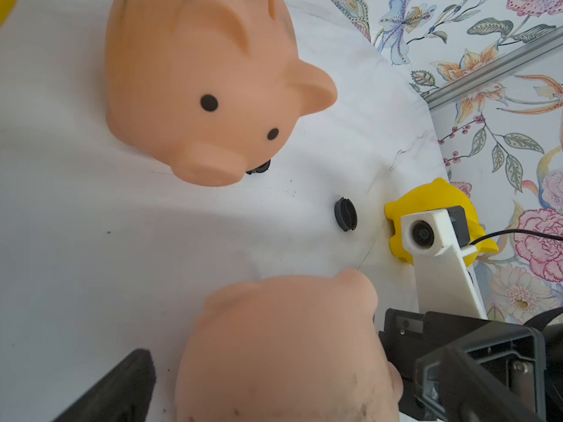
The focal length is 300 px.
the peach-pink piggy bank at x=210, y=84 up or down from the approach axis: up
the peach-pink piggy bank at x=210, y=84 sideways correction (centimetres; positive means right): -3.6
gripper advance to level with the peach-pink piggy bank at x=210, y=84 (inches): 2.7
